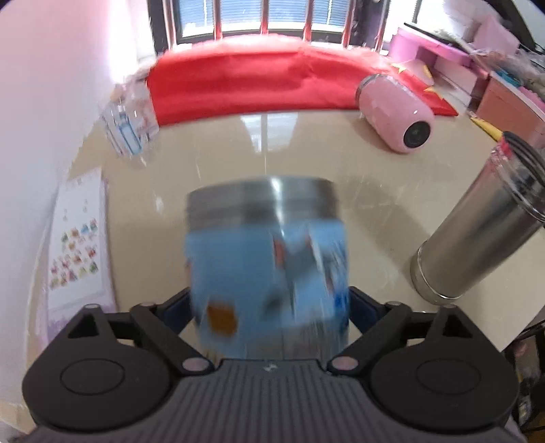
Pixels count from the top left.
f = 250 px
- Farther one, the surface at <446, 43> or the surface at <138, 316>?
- The surface at <446, 43>
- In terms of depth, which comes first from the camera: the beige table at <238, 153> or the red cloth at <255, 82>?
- The beige table
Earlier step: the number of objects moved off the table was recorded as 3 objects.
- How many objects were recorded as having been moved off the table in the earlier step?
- The earlier step recorded that 3 objects had been moved off the table.
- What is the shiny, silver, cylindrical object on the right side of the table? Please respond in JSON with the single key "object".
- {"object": "metal tumbler"}
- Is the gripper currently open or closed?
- Closed around an object
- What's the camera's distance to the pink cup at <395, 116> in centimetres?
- 27.9 cm
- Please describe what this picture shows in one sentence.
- The picture shows a black gripper at a blurry blue cylindrical object with a grey top above a beige table, on which a pink cylinder, a clear ribbed item, a shiny metal vessel and a red item are also present.
